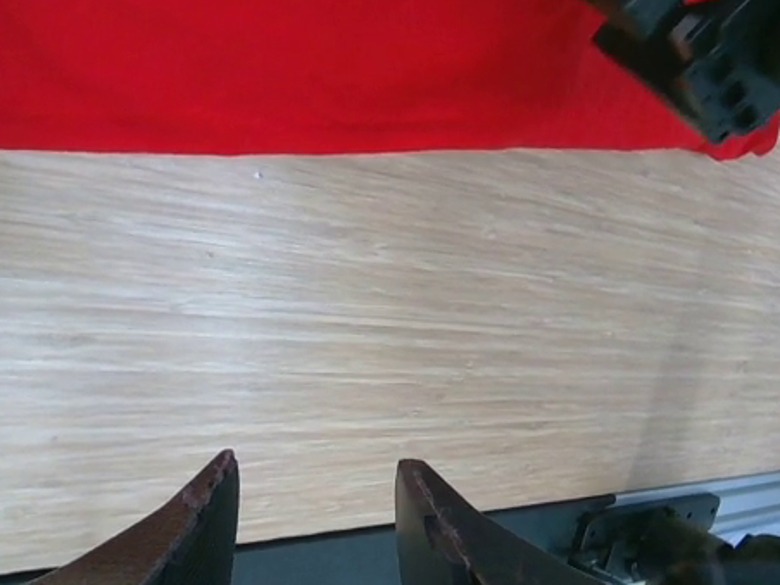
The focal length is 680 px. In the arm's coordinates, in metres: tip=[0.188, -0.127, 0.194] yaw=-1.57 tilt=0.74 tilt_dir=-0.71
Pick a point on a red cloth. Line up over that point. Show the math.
Red cloth: at (99, 61)
Where the gripper would land: (108, 309)
Offset right in the image ≈ 0.004 m
Offset up in the image ≈ 0.100 m
Image right, in the arm's axes = (cos(yaw), sin(yaw)) = (cos(-1.57), sin(-1.57)) = (0.001, -1.000)
Image up, in the arm's axes = (-sin(yaw), cos(yaw)) = (1.000, 0.001)
Move = offset right × image right + offset up × image up = 0.004 × (0.001, -1.000) + 0.100 × (1.000, 0.001) = (0.100, -0.004) m
Target = tip + move = (0.188, -0.127) + (0.100, -0.004) = (0.288, -0.131) m
Distance to move = √(0.100² + (-0.004)²) = 0.100 m
Lined up before the move (within 0.02 m)? 0.100 ≥ 0.02, so no
